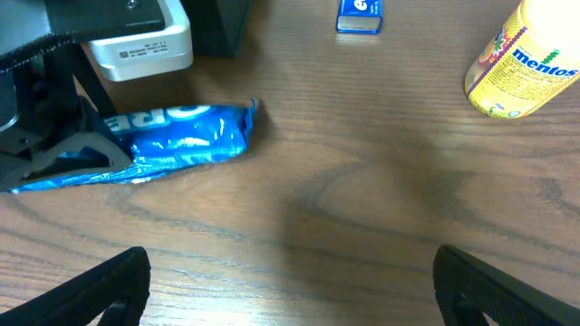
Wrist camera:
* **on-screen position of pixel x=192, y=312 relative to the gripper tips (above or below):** Below
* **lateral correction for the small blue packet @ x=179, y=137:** Left
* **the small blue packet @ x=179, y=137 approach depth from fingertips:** 4in
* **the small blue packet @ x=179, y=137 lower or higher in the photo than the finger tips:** Higher
